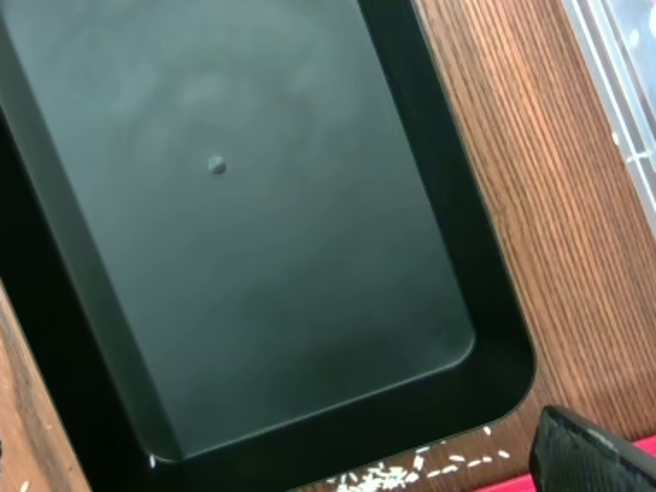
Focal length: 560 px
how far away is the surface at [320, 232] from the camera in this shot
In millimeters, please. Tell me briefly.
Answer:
Roughly 258 mm from the viewpoint.
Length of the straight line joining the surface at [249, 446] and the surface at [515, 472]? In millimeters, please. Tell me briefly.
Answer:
Estimated: 128 mm.
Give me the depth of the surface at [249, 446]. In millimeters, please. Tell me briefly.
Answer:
264 mm.
